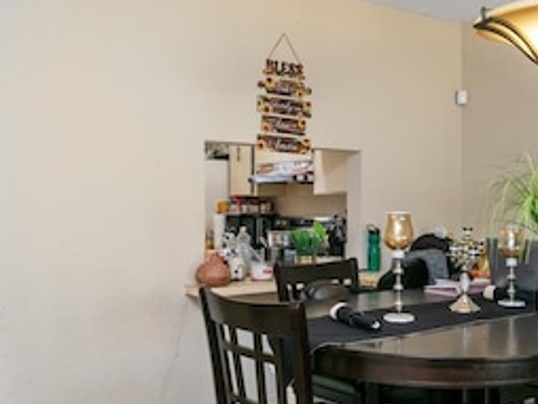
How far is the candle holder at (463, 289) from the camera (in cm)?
242.8
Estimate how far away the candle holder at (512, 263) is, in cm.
253.4
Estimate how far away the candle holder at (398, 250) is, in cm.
232.4
